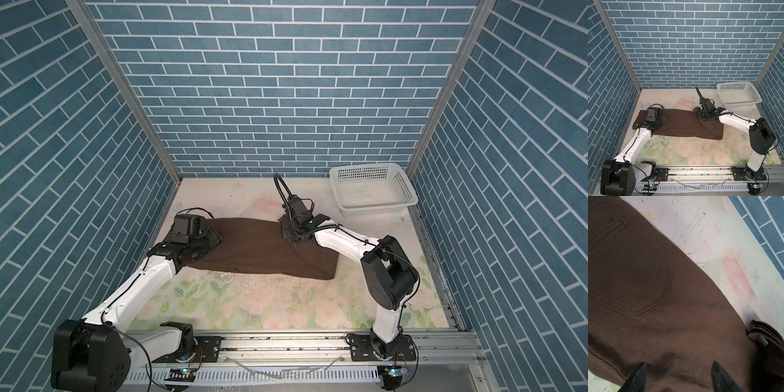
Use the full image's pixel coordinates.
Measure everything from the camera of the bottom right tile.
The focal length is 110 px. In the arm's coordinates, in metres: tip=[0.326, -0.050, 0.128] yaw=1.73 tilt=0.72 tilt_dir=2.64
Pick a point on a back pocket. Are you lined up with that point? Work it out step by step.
Back pocket: at (620, 272)
Going straight down, the gripper lands at: (648, 340)
Error right in the picture ≈ -0.044 m
Error up in the picture ≈ 0.102 m
Picture right, in the arm's axes = (cos(yaw), sin(yaw)) = (cos(1.73), sin(1.73)) = (-0.159, 0.987)
Picture up, in the arm's axes = (-sin(yaw), cos(yaw)) = (-0.987, -0.159)
Move = error right × picture right + error up × picture up = -0.044 × (-0.159, 0.987) + 0.102 × (-0.987, -0.159) = (-0.094, -0.060) m
Target = tip + move = (0.326, -0.050) + (-0.094, -0.060) = (0.232, -0.110) m
Length of the move = √((-0.094)² + (-0.060)²) = 0.112 m
Lined up (within 0.02 m)? 0.112 ≥ 0.02, so no
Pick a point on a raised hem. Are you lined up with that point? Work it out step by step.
Raised hem: at (766, 330)
Going straight down, the gripper lands at: (648, 340)
Error right in the picture ≈ 0.320 m
Error up in the picture ≈ -0.005 m (measured in the arm's xy plane; from this camera angle, the point appears above the landing spot)
Picture right, in the arm's axes = (cos(yaw), sin(yaw)) = (cos(1.73), sin(1.73)) = (-0.159, 0.987)
Picture up, in the arm's axes = (-sin(yaw), cos(yaw)) = (-0.987, -0.159)
Move = error right × picture right + error up × picture up = 0.320 × (-0.159, 0.987) + (-0.005) × (-0.987, -0.159) = (-0.046, 0.317) m
Target = tip + move = (0.326, -0.050) + (-0.046, 0.317) = (0.280, 0.267) m
Length of the move = √((-0.046)² + 0.317²) = 0.320 m
Lined up (within 0.02 m)? 0.320 ≥ 0.02, so no
